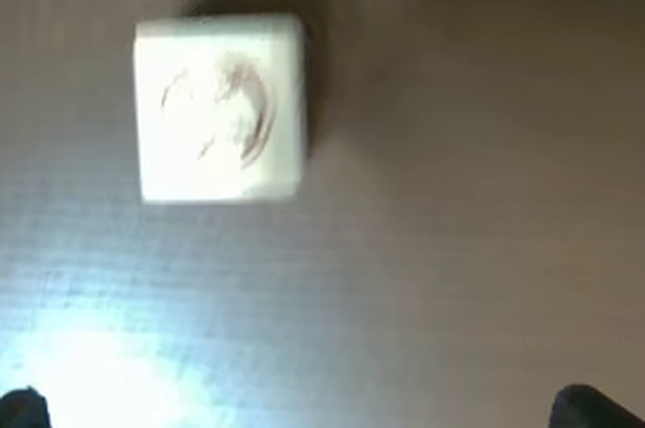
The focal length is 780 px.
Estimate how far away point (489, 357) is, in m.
0.175
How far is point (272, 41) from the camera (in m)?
0.139
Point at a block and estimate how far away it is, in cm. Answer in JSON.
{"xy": [215, 63], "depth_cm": 13.9}
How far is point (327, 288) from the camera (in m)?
0.175
